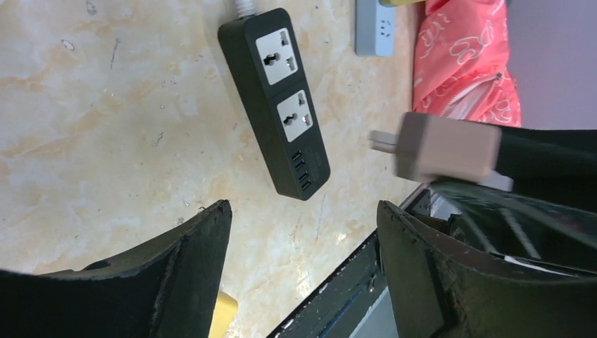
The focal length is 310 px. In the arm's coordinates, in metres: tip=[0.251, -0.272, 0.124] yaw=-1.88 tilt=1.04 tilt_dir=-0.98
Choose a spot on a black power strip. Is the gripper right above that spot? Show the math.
Black power strip: pixel (278, 98)
Where the gripper would land: (193, 181)
Gap right in the picture ~ 0.057 m
Gap up in the picture ~ 0.062 m
Picture right, in the arm's axes = (cos(yaw), sin(yaw)) = (cos(-1.88), sin(-1.88)) = (-0.304, -0.953)
Picture up, in the arm's axes = (-sin(yaw), cos(yaw)) = (0.953, -0.304)
Move = gap right * picture right + gap up * picture up = 0.057 * (-0.304, -0.953) + 0.062 * (0.953, -0.304) = (0.042, -0.073) m
Target = tip + move = (0.251, -0.272) + (0.042, -0.073) = (0.293, -0.345) m
Length of the move = sqrt(0.042**2 + (-0.073)**2) = 0.084 m
Lined up (within 0.02 m)? 0.084 >= 0.02, so no
